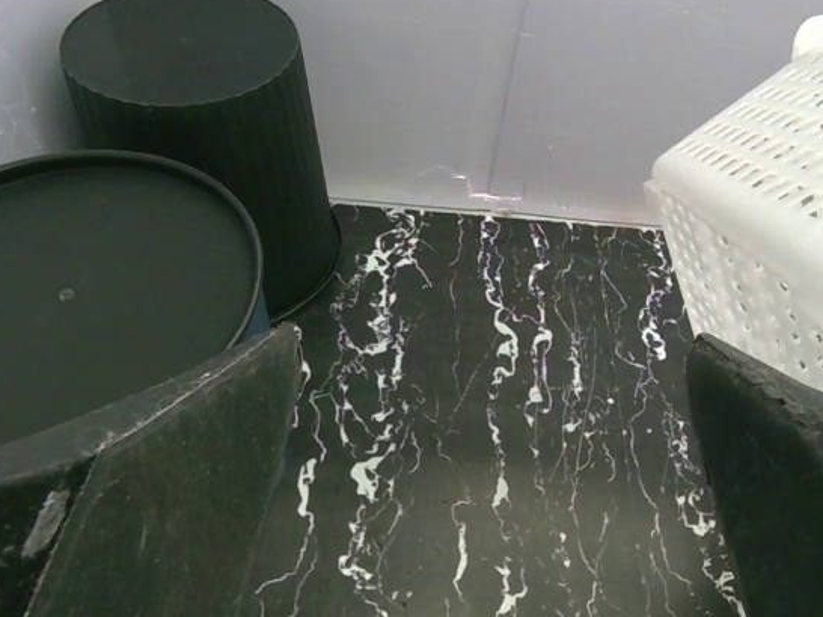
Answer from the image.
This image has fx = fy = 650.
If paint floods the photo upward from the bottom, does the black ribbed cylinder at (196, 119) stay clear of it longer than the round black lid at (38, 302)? yes
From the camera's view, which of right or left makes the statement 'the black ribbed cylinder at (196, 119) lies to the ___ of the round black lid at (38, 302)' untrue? left
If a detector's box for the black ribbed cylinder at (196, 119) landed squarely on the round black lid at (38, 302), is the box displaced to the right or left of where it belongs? left
